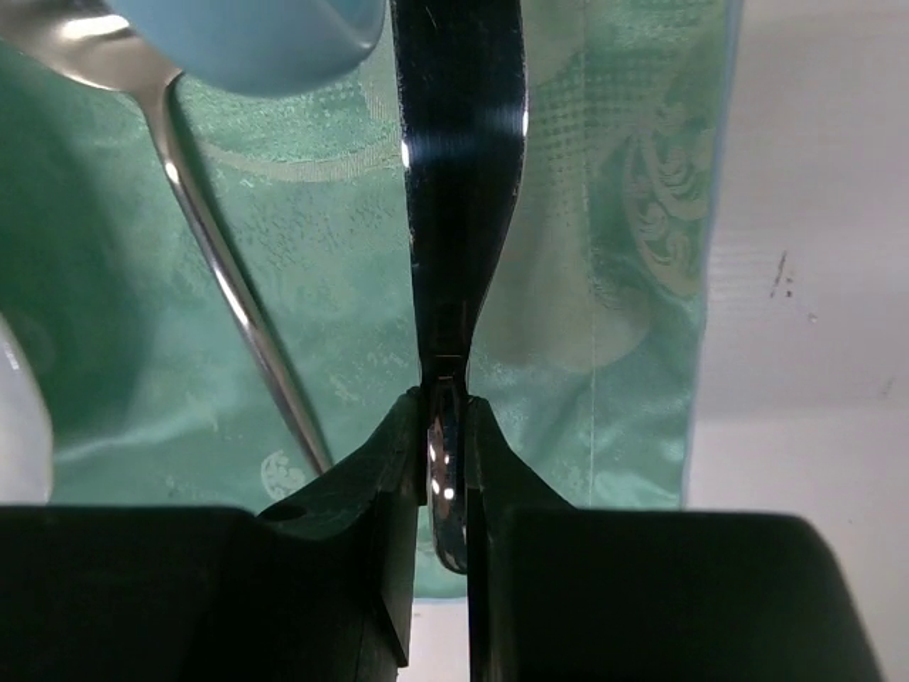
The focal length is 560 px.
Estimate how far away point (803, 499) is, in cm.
19.4
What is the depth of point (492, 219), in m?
0.101
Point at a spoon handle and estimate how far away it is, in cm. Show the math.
Position in the image: (276, 370)
Endpoints: (153, 90), (308, 461)
Span in the image = √((308 − 153)² + (461 − 90)²) = 402 px
Physical span ≈ 12.1 cm
Distance = focal length × physical span ÷ span in the image = 560 × 12.1 ÷ 402 = 16.9 cm
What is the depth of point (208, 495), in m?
0.209
